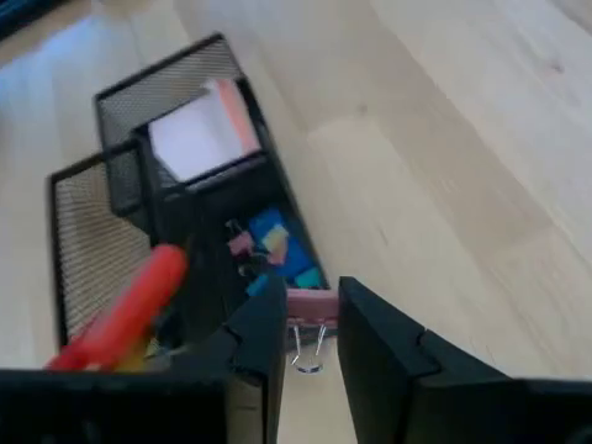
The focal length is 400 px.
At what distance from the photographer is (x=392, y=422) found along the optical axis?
0.213 ft

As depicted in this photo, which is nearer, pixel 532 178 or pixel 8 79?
pixel 532 178

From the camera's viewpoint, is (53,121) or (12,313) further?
(53,121)

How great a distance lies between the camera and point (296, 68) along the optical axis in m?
0.314

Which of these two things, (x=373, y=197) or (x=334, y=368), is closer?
(x=334, y=368)

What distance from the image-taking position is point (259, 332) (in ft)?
0.233

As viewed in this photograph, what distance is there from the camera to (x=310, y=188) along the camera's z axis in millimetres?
271

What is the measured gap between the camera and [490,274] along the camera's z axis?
0.749 ft

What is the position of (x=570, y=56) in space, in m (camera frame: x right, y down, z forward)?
(0.177, -0.108, 0.268)

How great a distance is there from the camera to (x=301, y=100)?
0.986 ft

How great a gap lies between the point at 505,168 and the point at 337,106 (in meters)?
0.117

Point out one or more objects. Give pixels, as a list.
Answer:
- small pink binder clip [308,307]

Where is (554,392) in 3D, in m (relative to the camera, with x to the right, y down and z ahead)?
(0.023, 0.015, 0.036)

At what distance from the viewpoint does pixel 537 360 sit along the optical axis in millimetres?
208

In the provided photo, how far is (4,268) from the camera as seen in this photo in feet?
0.992

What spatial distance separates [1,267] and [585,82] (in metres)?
0.437

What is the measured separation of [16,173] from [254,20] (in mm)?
250
